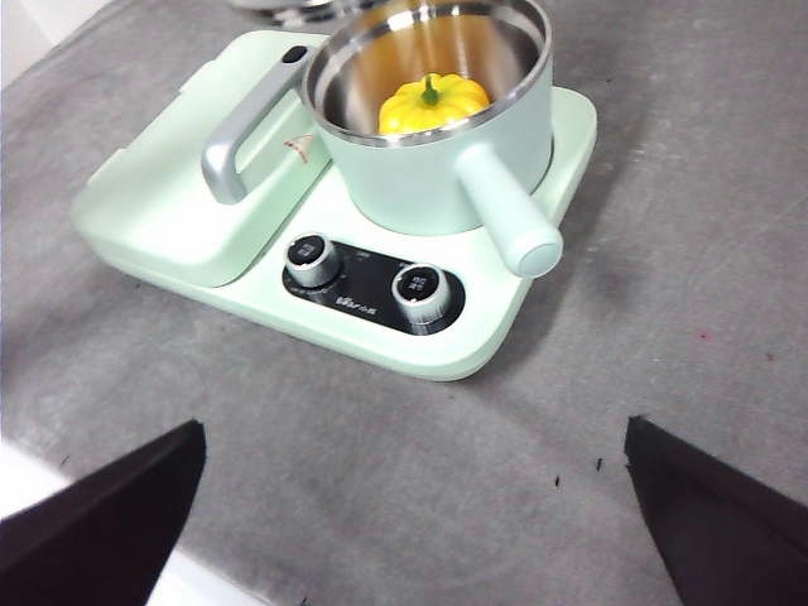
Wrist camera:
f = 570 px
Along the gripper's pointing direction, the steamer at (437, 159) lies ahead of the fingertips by 9 inches.
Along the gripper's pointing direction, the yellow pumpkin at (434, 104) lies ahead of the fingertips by 12 inches.
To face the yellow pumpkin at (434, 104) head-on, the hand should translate 1 inch right and 2 inches up.
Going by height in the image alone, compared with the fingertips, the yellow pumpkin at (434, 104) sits higher.
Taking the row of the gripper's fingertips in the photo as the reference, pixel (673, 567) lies below it.
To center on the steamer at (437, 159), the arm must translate right.
